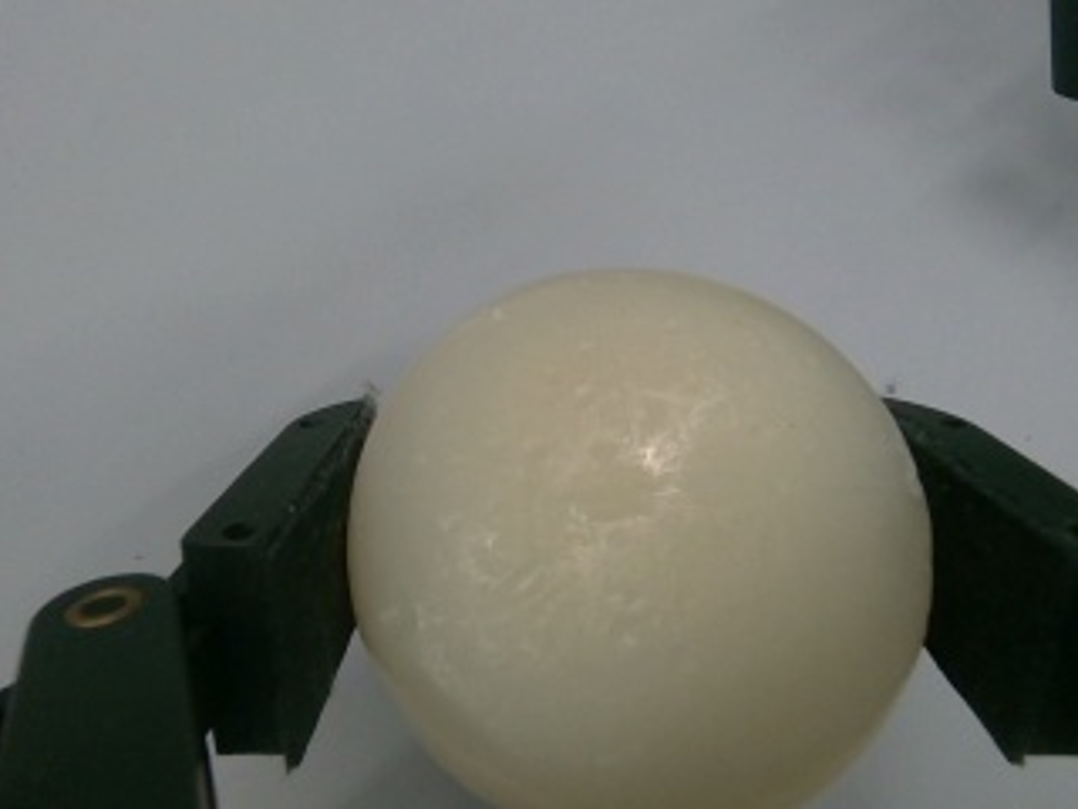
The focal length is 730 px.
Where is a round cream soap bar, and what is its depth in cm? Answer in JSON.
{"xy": [638, 530], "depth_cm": 7.0}
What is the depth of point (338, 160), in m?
0.177
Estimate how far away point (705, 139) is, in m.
0.186
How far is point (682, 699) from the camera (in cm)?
6.6
